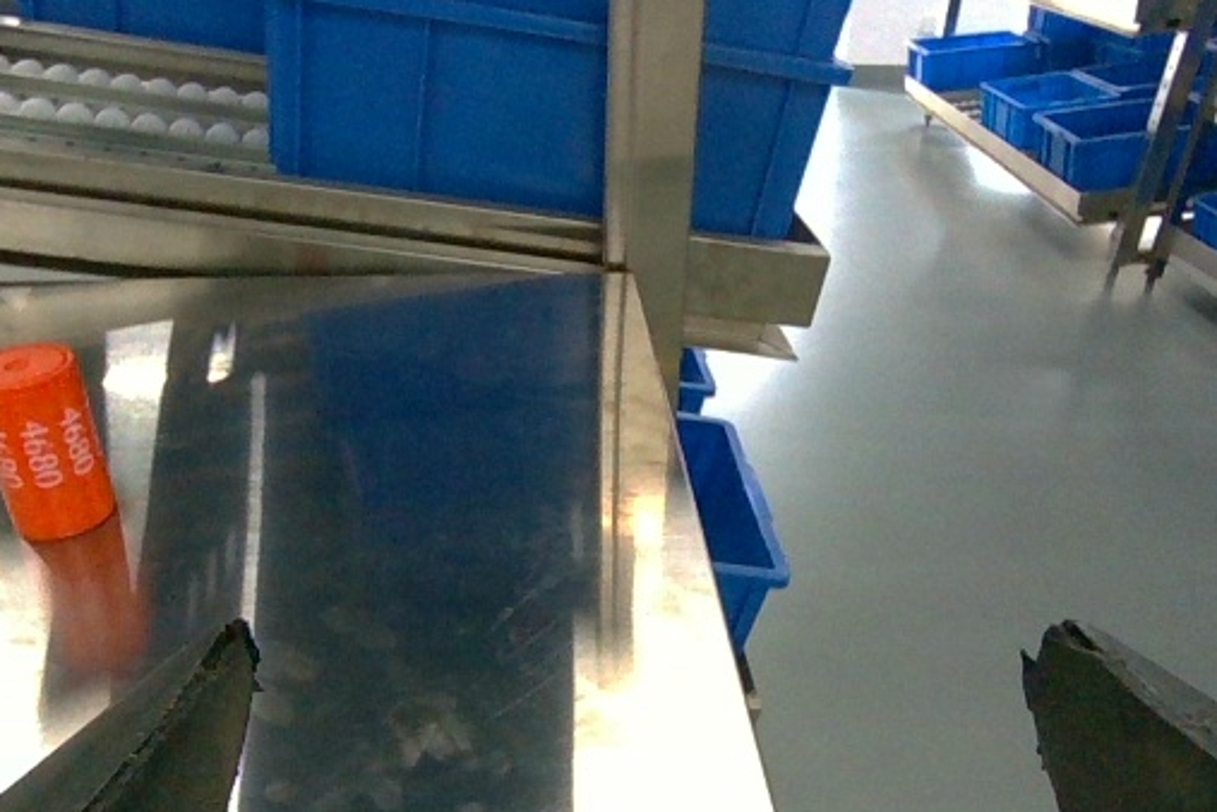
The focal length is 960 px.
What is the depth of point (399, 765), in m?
0.346
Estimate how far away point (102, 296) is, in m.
0.736
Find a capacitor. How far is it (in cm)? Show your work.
Pixel: (44, 440)
Edges: (14, 348), (68, 537)
Span in the image = sqrt((68 - 14)^2 + (537 - 348)^2) = 197 px
Actual span: about 9.4 cm
Depth = focal length * actual span / span in the image = 960 * 9.4 / 197 = 45.8 cm
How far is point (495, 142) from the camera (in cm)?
81.5
